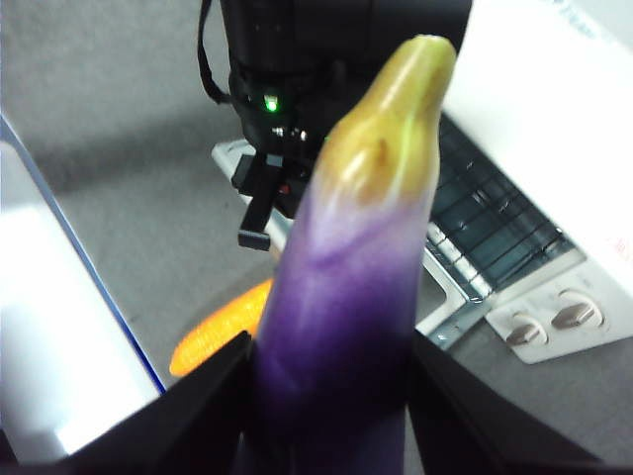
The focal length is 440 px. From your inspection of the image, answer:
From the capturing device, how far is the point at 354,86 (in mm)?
228

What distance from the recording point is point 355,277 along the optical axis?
0.286 ft

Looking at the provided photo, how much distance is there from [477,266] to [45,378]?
0.43m

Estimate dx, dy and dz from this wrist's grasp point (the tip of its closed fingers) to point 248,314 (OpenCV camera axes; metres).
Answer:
(-0.075, 0.047, 0.313)

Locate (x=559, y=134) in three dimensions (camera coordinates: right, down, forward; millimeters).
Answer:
(185, -80, 352)

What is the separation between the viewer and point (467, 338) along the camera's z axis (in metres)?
0.49

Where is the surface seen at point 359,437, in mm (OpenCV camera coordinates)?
(7, 42, 93)

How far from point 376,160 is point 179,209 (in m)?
0.46

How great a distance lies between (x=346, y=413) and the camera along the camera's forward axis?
9.0 cm

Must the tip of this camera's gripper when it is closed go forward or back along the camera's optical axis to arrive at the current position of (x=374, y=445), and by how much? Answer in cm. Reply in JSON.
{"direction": "back", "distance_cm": 2.8}

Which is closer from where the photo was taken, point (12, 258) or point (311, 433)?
point (311, 433)

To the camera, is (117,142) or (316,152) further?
(117,142)

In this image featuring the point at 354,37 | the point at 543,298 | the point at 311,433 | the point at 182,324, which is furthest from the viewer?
the point at 182,324

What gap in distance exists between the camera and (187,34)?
0.61 meters

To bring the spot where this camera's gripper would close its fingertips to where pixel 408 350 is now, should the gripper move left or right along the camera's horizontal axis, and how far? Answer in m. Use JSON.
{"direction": "right", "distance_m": 0.019}

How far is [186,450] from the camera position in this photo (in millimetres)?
77

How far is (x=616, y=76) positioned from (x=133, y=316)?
49.8 centimetres

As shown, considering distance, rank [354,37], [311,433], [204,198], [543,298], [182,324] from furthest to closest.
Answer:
[204,198]
[182,324]
[543,298]
[354,37]
[311,433]

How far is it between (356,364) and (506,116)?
32.0 cm

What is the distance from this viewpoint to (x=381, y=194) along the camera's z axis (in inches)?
3.45

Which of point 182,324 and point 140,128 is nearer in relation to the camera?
point 182,324

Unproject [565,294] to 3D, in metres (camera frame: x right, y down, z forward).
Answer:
(0.192, 0.046, 0.358)

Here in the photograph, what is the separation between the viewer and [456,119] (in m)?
0.35

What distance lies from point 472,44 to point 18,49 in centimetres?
55.4

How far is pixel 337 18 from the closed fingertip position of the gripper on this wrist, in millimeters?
143

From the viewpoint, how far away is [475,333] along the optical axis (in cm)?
49.5

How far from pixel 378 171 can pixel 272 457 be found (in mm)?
62
